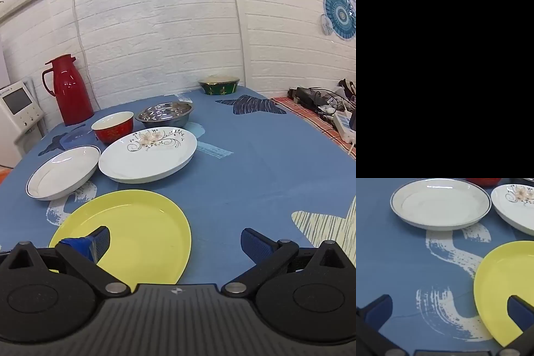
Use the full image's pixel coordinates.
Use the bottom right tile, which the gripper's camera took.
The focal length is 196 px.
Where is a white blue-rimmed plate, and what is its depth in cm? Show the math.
Position in the image: (441, 204)
Edge pixels: (390, 204), (491, 204)
Span in the image = 491 - 390 = 101 px
Actual span ≈ 17.2 cm
Distance = focal length · actual span / span in the image = 196 · 17.2 / 101 = 33.4 cm
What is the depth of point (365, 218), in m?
0.326
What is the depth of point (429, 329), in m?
0.191
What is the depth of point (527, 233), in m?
0.293
